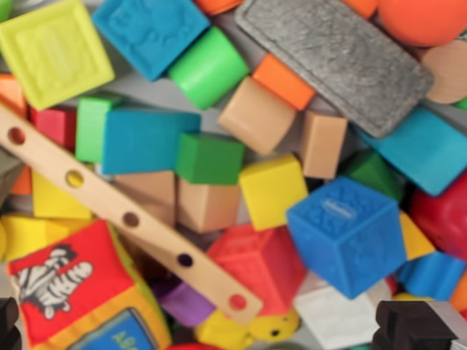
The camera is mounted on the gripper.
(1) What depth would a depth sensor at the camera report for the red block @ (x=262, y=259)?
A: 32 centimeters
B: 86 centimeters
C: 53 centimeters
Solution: A: 32 centimeters
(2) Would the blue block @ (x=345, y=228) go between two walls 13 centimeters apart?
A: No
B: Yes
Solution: B: Yes
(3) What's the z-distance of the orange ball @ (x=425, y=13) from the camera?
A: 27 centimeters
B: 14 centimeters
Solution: A: 27 centimeters
